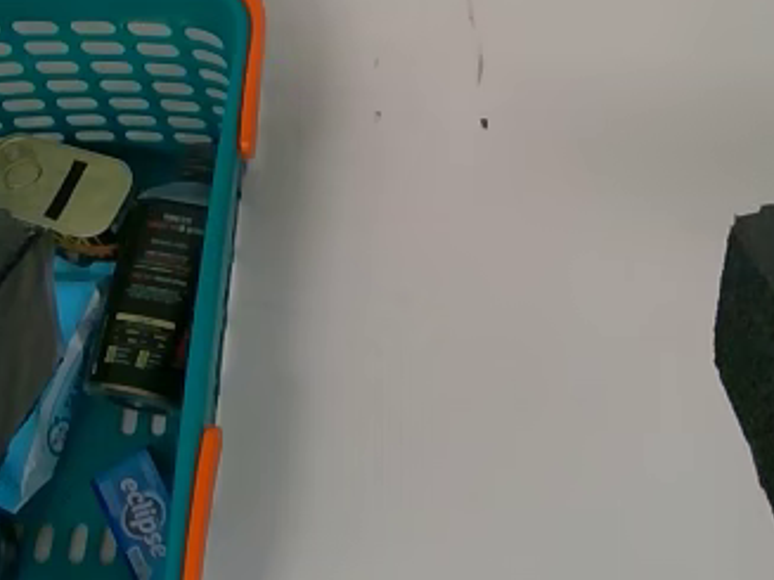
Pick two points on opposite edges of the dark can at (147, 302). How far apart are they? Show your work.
True size ≈ 11.9 cm
Edge pixels: (132, 402), (164, 199)
Size in pixels = √((164 − 132)² + (402 − 199)²) = 206 px
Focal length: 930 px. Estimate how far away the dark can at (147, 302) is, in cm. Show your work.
Distance = focal length × true size ÷ size in pixels = 930 × 11.9 ÷ 206 = 53.7 cm
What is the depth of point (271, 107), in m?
0.51
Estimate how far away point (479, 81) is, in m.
0.51
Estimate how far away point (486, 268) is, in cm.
46.5
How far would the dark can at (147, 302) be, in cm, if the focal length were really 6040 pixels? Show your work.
Distance = focal length × true size ÷ size in pixels = 6040 × 11.9 ÷ 206 = 348.9 cm
